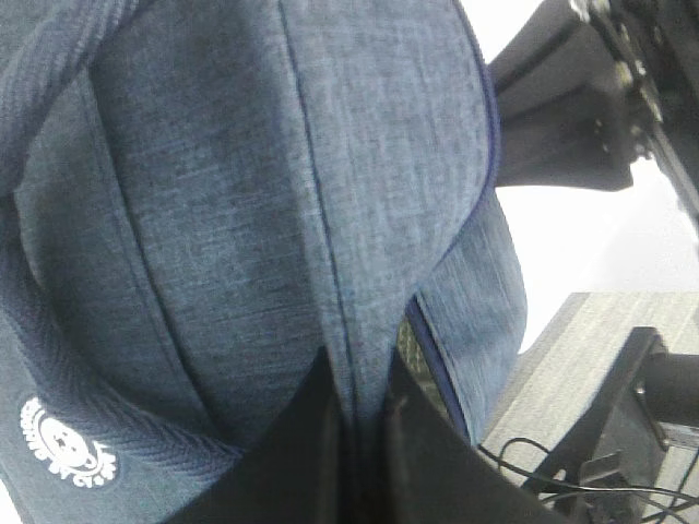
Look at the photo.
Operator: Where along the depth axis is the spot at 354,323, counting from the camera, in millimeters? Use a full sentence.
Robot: Seen from the camera, the spot at 354,323 lies at a depth of 91 millimeters.
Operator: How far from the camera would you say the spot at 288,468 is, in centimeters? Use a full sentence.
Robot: The spot at 288,468 lies at roughly 7.3 centimeters from the camera.
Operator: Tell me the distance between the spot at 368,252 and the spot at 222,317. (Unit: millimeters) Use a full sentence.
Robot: A string stretched from the spot at 368,252 to the spot at 222,317 would measure 58 millimeters.
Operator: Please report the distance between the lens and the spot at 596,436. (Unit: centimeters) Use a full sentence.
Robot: The distance between the lens and the spot at 596,436 is 46.9 centimeters.
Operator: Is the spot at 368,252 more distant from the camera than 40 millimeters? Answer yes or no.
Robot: yes
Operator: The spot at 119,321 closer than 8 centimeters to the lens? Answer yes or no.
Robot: no
